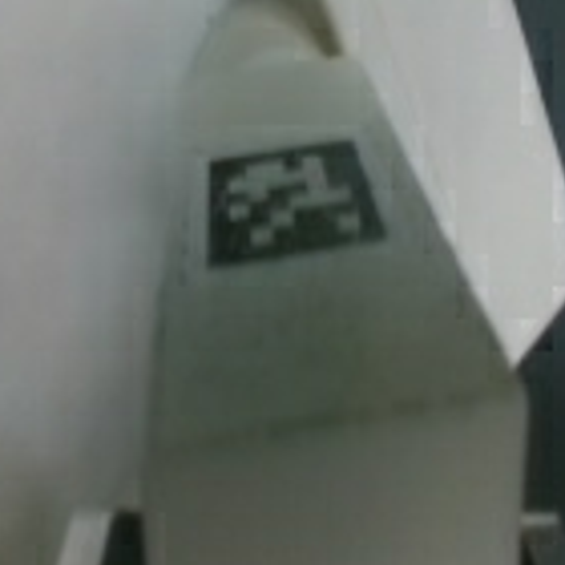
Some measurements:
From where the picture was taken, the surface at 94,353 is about 14 cm away.
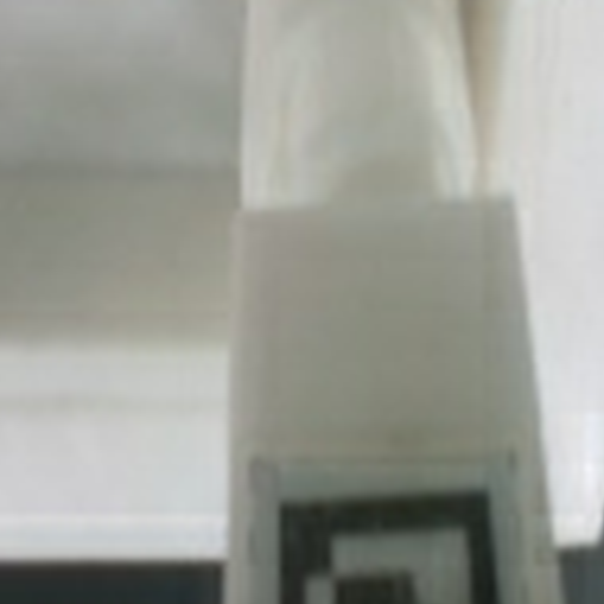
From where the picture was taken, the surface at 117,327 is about 16 cm away.
